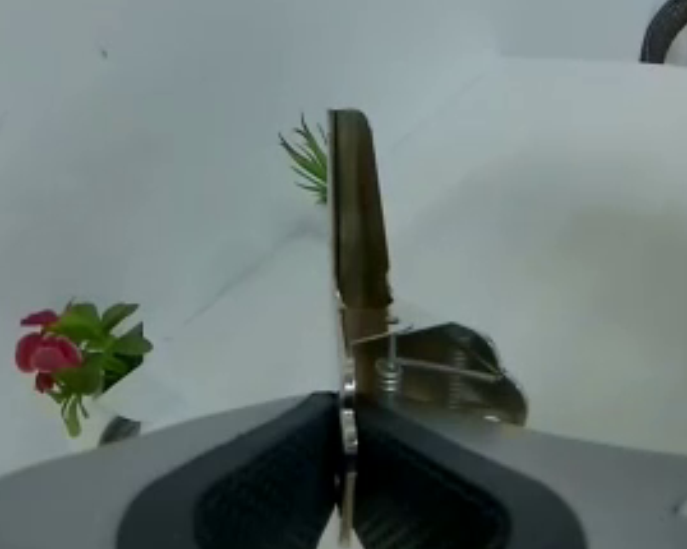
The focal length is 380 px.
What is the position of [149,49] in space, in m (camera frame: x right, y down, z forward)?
(-0.189, -0.212, 0.307)

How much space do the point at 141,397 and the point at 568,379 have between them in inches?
13.80

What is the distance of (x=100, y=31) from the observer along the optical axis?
278 millimetres

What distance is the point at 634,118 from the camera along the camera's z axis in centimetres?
31.7

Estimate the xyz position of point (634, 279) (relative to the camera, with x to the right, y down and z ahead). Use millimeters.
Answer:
(204, 10, 236)

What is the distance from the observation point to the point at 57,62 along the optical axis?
0.272 m

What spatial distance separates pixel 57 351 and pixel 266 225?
0.257 meters

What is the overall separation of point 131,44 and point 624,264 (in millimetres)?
462

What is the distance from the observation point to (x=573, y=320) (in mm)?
245

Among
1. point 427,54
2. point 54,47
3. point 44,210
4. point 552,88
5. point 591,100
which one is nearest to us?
point 54,47

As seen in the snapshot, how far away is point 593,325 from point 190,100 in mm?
402

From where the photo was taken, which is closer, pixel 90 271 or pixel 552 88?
pixel 90 271

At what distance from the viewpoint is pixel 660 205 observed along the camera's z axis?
0.254m

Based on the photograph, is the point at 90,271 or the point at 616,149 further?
the point at 90,271

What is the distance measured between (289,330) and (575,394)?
0.245 metres

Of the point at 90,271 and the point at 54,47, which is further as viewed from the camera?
the point at 90,271

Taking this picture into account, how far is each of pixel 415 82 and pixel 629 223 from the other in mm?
323

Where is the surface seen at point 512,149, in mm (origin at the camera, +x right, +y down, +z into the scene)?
(182, -130, 379)

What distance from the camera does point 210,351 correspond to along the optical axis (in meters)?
0.401

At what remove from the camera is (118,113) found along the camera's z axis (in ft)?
1.050

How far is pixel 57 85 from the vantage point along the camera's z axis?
281 millimetres

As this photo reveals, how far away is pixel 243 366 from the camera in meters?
0.365

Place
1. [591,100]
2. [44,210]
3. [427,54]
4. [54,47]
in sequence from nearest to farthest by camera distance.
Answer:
1. [54,47]
2. [44,210]
3. [591,100]
4. [427,54]
